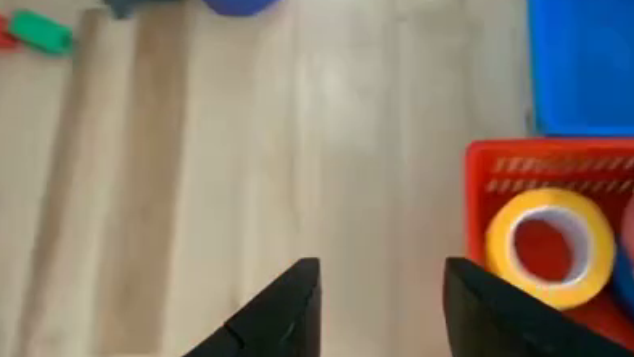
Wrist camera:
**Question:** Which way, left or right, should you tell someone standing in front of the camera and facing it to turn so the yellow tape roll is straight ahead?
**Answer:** Left

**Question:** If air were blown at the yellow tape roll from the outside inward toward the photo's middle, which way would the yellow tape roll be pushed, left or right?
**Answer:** Left

